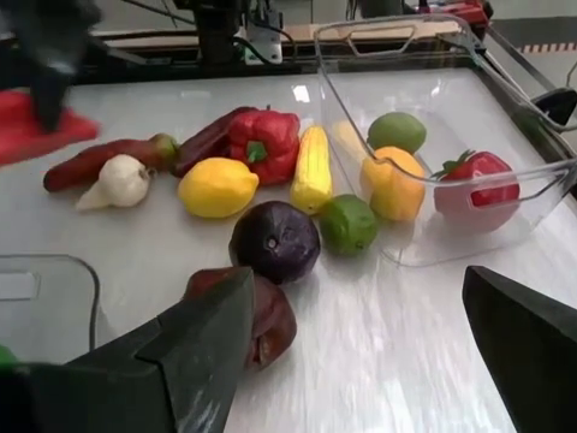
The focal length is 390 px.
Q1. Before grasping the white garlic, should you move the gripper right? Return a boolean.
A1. false

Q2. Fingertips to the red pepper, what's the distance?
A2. ~11.7 inches

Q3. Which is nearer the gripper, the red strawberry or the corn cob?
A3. the red strawberry

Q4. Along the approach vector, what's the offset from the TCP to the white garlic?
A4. ~9.8 inches

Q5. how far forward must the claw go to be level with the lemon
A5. ~9.2 inches

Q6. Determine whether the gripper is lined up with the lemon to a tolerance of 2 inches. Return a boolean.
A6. false

